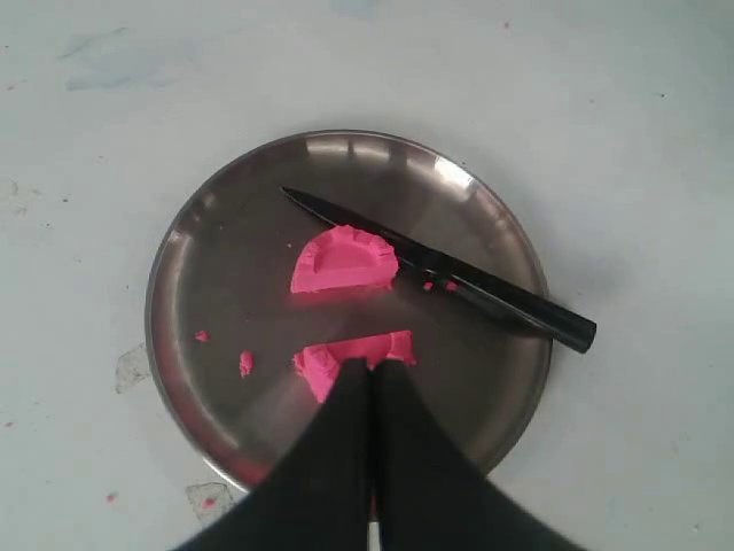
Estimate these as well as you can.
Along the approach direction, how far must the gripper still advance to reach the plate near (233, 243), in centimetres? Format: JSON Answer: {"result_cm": 26.0}
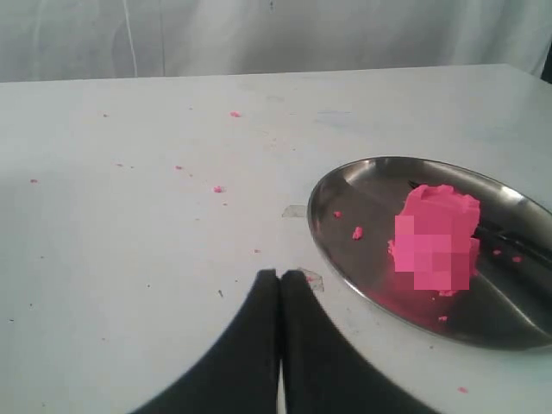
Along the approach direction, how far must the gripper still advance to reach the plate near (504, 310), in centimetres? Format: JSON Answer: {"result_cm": 18.3}
